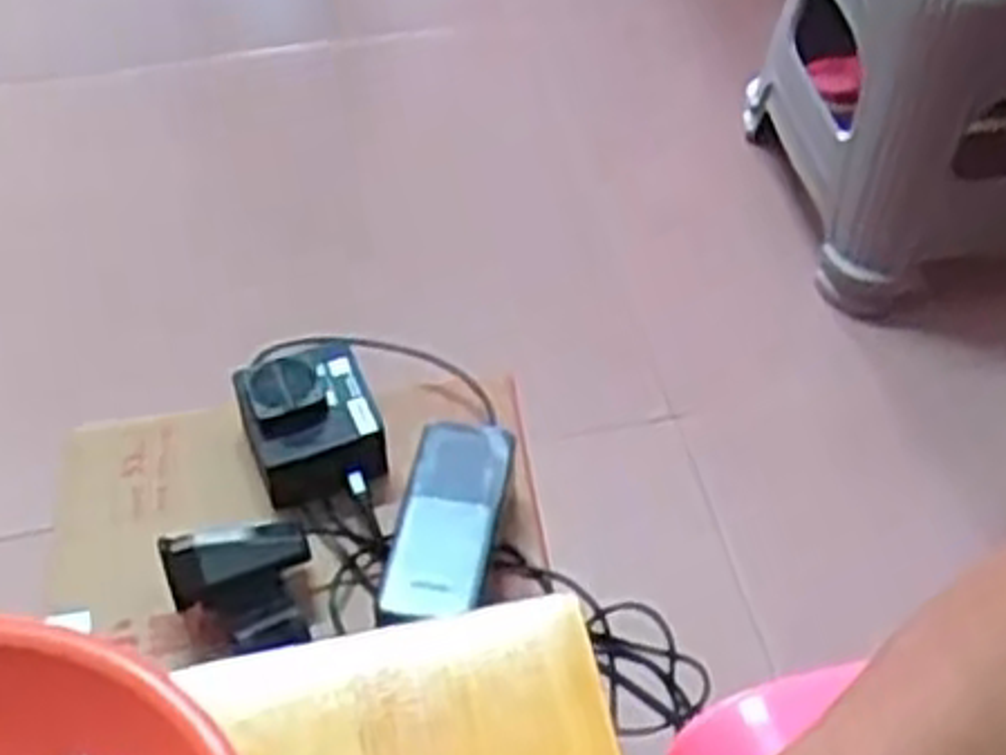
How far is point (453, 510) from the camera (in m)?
0.709
